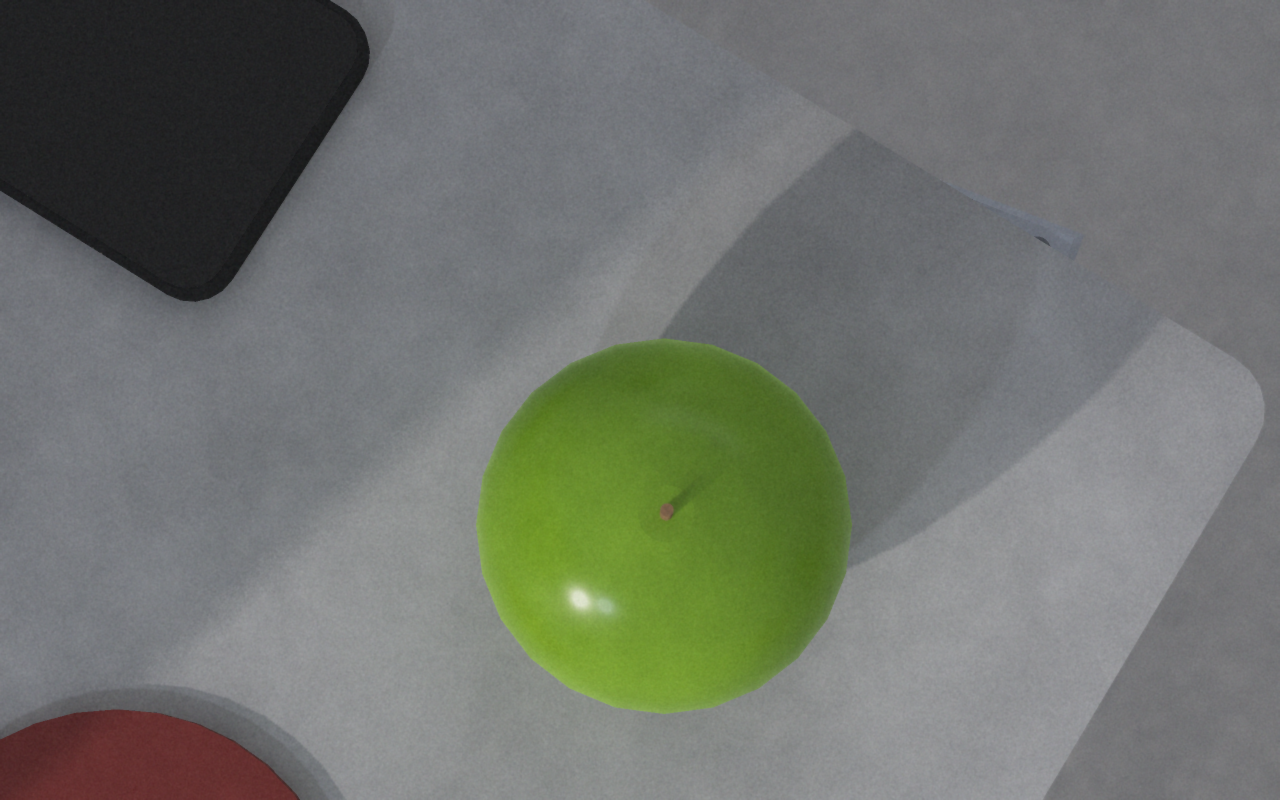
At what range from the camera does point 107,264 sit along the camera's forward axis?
590 mm

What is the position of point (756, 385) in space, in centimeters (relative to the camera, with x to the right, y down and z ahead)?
(2.3, -0.3, 53.3)

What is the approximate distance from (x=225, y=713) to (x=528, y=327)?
0.347 ft

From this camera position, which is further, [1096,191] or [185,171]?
[1096,191]

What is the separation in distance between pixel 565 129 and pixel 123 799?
0.173 m

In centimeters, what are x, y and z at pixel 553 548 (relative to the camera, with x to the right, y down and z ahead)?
(-1.7, 2.9, 51.9)

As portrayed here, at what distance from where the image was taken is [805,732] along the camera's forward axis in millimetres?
579

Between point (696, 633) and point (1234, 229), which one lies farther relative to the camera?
point (1234, 229)

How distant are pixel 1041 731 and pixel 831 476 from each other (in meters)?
0.087

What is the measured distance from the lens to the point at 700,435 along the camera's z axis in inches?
20.42

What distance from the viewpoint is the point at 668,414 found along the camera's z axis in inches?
20.50

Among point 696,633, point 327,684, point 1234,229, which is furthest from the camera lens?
point 1234,229

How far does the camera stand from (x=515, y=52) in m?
0.596

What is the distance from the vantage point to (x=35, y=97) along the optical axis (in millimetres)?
586

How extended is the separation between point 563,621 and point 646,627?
0.055ft

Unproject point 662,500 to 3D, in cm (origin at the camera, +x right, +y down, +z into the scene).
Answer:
(0.4, 1.9, 51.5)

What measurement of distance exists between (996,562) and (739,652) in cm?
8.5

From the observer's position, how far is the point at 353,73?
58.8cm

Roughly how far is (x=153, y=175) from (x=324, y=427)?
0.216ft

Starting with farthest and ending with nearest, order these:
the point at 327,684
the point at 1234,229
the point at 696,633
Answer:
1. the point at 1234,229
2. the point at 327,684
3. the point at 696,633

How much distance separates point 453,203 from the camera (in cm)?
59.2

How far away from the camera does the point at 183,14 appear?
0.588 meters

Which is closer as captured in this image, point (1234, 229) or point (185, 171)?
point (185, 171)
